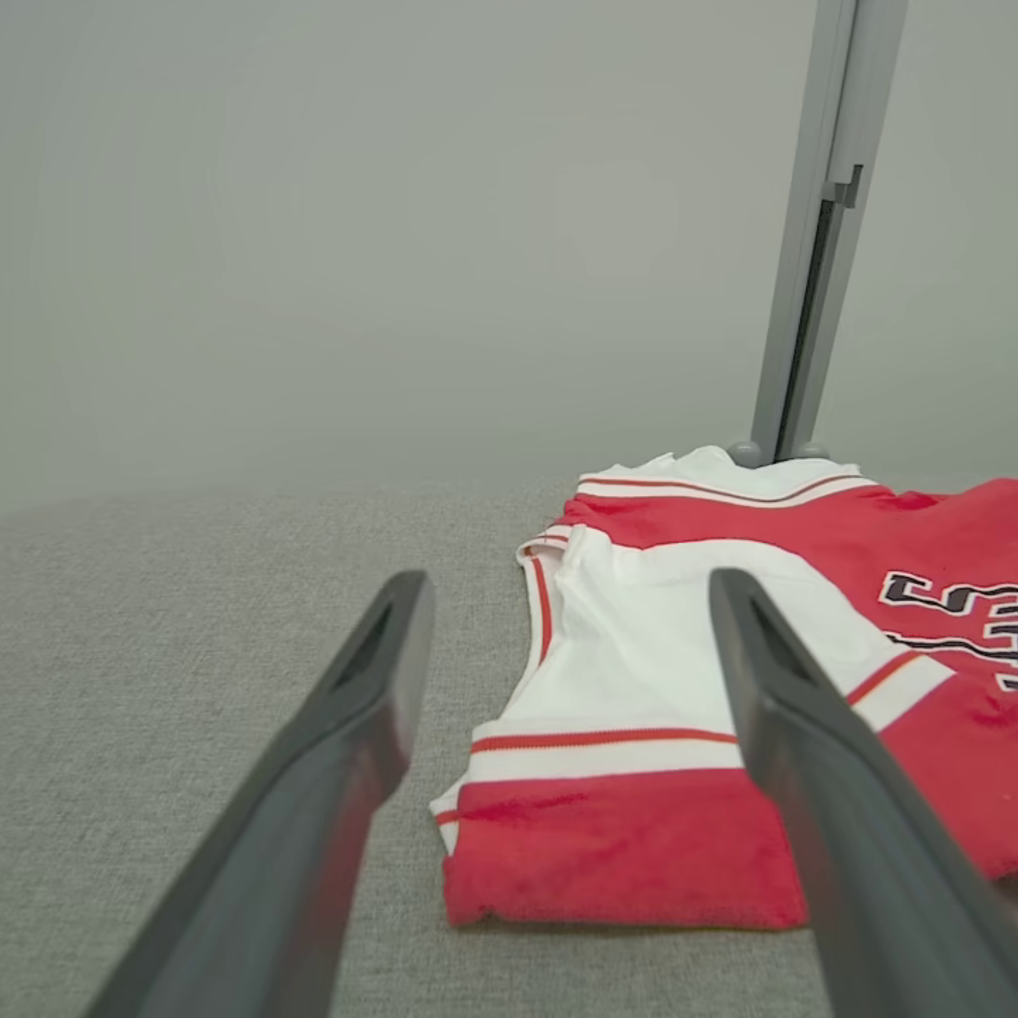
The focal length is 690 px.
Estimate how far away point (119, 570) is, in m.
0.318
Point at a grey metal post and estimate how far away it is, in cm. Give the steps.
Position in the image: (817, 299)
Edge pixels: (784, 224), (856, 238)
Size in pixels = sqrt((856 - 784)^2 + (238 - 224)^2) = 73 px
Physical size ≈ 6.9 cm
Depth = focal length * physical size / size in pixels = 690 * 6.9 / 73 = 65.2 cm
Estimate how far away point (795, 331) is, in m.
0.687
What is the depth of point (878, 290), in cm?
65.7
